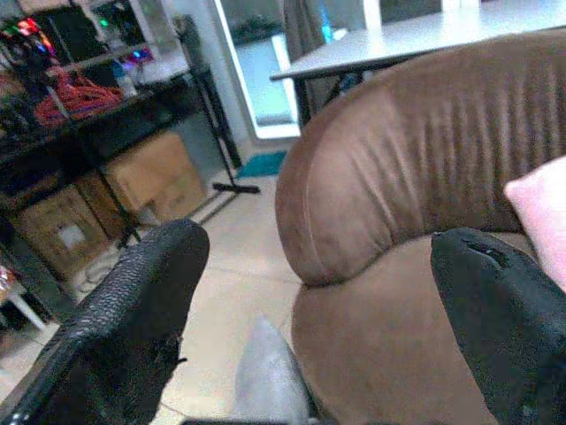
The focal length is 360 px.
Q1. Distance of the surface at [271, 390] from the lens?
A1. ~24.2 in

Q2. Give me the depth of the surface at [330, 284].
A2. ~30.2 in

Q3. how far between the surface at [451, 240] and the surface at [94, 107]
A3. ~64.7 in

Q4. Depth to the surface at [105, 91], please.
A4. ~55.1 in

